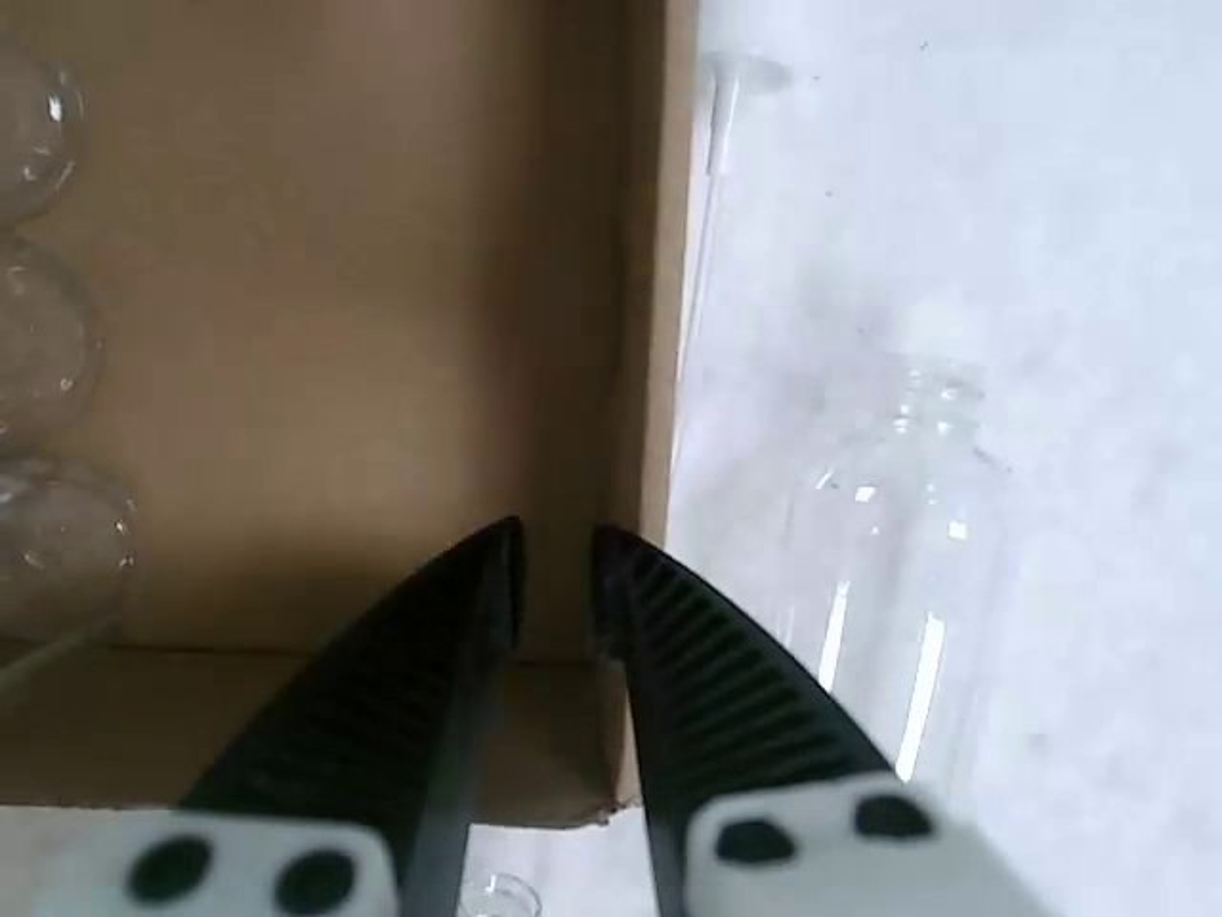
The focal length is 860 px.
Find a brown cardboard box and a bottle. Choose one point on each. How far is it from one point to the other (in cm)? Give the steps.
Brown cardboard box: pixel (371, 234), depth ≈ 17.3 cm
Bottle: pixel (892, 535), depth ≈ 18.5 cm
Gap in the image plane ≈ 12.4 cm
Depth gap = 18.5 − 17.3 = 1.2 cm
Distance = √(gap in the image plane² + depth gap²) = √(12.4² + 1.2²) = 12.5 cm
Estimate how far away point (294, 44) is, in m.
0.166
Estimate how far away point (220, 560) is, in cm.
17.9
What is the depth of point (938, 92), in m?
0.171
